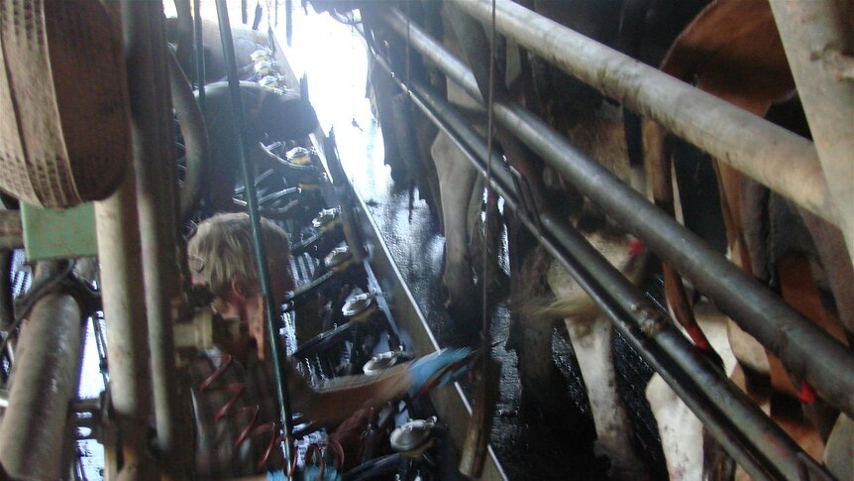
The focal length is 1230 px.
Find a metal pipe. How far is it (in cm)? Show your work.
Pixel: (189, 135)
Endpoints: (169, 52), (187, 216)
Span in the image = √((187 − 169)² + (216 − 52)²) = 165 px
Real span ≈ 41.9 cm
Depth = focal length × real span ÷ span in the image = 1230 × 41.9 ÷ 165 = 312.3 cm
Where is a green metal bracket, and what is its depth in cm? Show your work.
Pixel: (58, 232)
Endpoints: (24, 232), (94, 232)
Span in the image = 94 − 24 = 70 px
Real span ≈ 14.8 cm
Depth = focal length × real span ÷ span in the image = 1230 × 14.8 ÷ 70 = 260.1 cm
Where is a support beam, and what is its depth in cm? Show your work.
Pixel: (127, 329)
Endpoints: (131, 0), (135, 476)
Span in the image = √((135 − 131)² + (476 − 0)²) = 476 px
Real span ≈ 94.5 cm
Depth = focal length × real span ÷ span in the image = 1230 × 94.5 ÷ 476 = 244.2 cm
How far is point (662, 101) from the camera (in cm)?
274.2
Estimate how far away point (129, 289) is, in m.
2.42
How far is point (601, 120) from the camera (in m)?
4.01
